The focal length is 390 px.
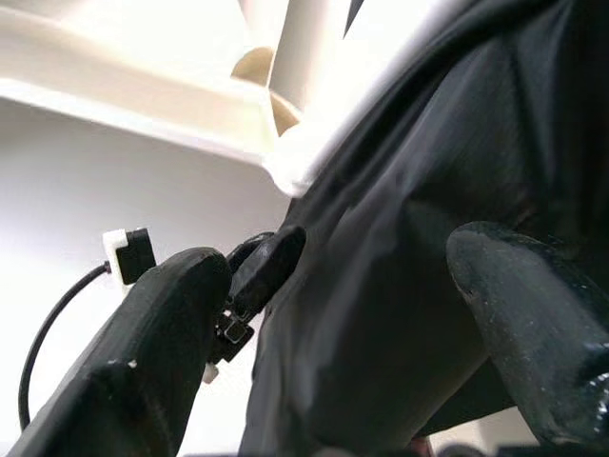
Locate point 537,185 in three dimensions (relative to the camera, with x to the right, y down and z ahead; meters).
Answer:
(0.066, -0.010, 0.109)

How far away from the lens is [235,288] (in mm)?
253

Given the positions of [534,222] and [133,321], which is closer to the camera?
[133,321]

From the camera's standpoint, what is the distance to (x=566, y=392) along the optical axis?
0.061 m

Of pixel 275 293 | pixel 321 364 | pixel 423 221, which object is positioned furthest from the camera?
pixel 275 293

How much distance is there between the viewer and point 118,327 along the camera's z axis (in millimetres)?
64

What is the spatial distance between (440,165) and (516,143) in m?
0.021

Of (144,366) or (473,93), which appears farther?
(473,93)

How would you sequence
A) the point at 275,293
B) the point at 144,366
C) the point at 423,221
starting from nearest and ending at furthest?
the point at 144,366
the point at 423,221
the point at 275,293

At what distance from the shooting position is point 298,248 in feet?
0.803

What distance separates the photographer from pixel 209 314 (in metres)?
0.087

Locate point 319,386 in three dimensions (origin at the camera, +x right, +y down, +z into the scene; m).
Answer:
(0.007, 0.084, 0.194)

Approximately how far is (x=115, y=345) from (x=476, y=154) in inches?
4.02

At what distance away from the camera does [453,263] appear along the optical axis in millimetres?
101

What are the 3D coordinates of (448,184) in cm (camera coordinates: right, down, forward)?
(4.4, -1.1, 11.9)

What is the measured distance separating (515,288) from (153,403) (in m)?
0.068

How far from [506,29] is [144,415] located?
0.414 ft

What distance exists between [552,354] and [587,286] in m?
0.013

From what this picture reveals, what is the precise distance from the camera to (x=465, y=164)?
0.375 feet

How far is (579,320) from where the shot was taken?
0.199 feet

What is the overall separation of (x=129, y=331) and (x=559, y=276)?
0.243 ft

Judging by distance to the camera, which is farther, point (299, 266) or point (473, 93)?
point (299, 266)

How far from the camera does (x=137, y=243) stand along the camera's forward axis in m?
0.254
